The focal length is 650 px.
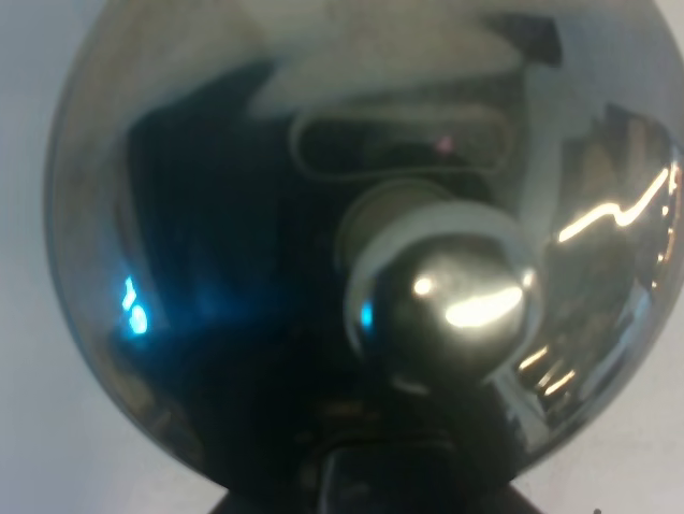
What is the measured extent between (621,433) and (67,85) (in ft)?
0.58

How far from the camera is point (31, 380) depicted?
0.547ft

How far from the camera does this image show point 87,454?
172mm

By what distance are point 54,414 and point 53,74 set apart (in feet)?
0.28

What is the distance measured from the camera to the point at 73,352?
0.17m

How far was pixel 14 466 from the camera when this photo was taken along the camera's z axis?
0.559ft

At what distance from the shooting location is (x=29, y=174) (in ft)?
0.52

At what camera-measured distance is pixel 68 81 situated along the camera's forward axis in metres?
0.15

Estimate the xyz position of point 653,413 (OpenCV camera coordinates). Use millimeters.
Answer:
(92, 46, 192)

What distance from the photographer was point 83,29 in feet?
0.50

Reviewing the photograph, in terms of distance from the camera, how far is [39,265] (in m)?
0.16

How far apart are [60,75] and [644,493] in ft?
0.65

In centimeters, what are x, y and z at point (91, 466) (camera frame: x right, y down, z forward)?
(-6.6, 5.5, 17.3)

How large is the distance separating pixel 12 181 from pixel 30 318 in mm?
34

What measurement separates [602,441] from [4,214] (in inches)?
6.81

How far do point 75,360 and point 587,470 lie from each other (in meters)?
0.15

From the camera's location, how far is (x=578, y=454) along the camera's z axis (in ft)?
0.62

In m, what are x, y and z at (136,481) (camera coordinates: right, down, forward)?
(-0.054, 0.060, 0.175)
